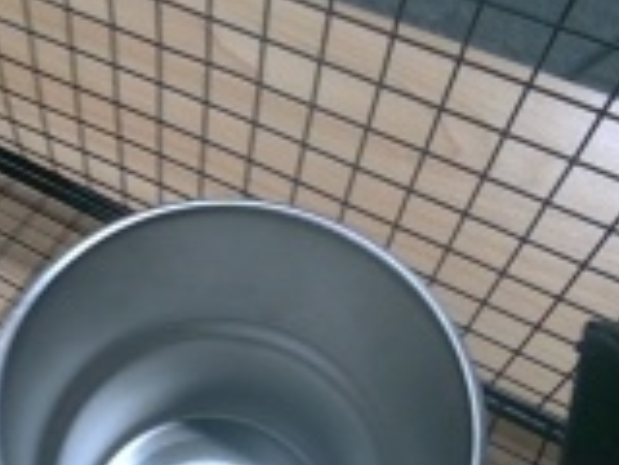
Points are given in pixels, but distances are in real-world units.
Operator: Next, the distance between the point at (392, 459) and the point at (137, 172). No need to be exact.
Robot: about 13 centimeters
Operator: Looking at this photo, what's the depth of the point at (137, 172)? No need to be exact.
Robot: about 27 centimeters
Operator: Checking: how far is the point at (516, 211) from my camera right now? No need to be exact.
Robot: about 28 centimeters
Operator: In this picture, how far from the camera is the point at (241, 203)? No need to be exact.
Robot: about 16 centimeters
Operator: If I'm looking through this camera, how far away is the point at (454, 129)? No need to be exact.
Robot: about 29 centimeters
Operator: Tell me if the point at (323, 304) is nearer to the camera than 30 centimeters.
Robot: yes
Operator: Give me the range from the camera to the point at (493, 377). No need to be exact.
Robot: about 24 centimeters
